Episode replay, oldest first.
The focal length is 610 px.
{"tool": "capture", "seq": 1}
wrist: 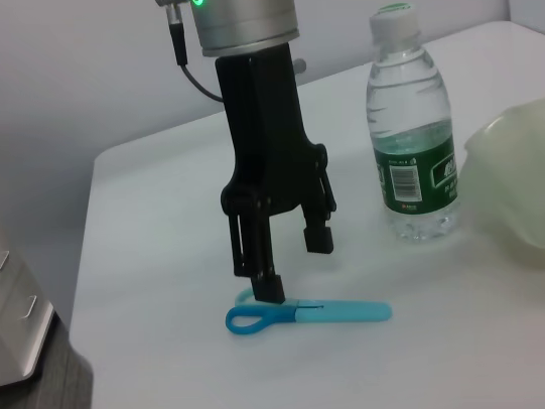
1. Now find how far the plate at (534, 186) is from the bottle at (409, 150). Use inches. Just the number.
4.8
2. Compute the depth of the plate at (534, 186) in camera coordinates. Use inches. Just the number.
19.4
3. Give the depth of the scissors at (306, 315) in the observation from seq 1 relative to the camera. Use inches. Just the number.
17.3
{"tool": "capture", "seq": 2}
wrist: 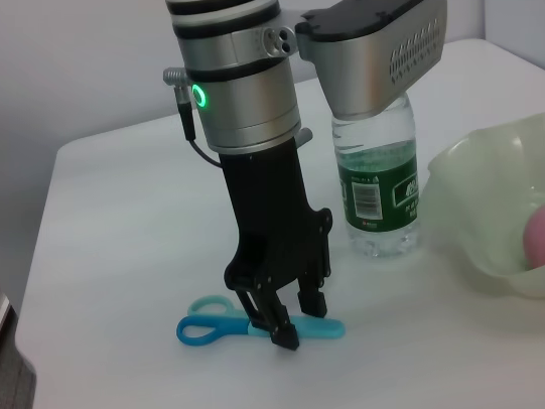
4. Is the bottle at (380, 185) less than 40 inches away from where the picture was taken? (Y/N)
Y.
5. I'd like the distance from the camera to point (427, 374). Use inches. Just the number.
15.0
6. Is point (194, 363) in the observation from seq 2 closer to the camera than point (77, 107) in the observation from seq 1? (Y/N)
Y.
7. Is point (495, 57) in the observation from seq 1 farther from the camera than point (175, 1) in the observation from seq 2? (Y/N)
Y.
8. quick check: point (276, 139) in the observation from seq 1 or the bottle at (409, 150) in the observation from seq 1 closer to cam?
point (276, 139) in the observation from seq 1
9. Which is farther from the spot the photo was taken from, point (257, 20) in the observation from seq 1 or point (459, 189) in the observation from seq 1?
point (459, 189) in the observation from seq 1
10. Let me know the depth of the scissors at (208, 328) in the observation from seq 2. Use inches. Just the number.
17.8
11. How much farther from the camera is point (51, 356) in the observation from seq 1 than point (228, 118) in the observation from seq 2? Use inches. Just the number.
53.6
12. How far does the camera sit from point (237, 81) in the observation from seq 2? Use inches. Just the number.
12.3
